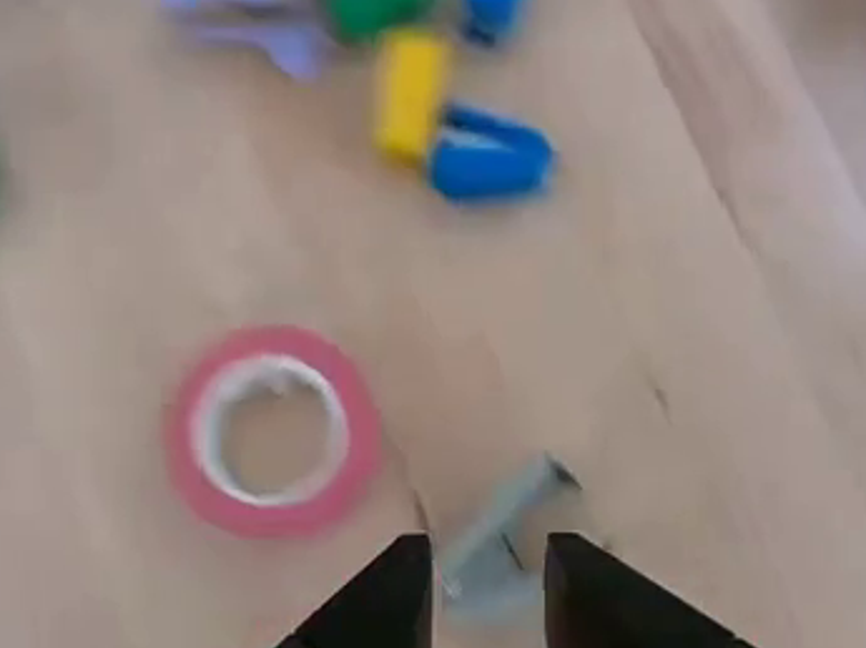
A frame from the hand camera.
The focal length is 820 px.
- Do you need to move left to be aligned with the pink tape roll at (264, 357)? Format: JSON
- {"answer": true}
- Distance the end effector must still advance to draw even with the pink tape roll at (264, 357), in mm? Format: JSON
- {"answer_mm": 134}
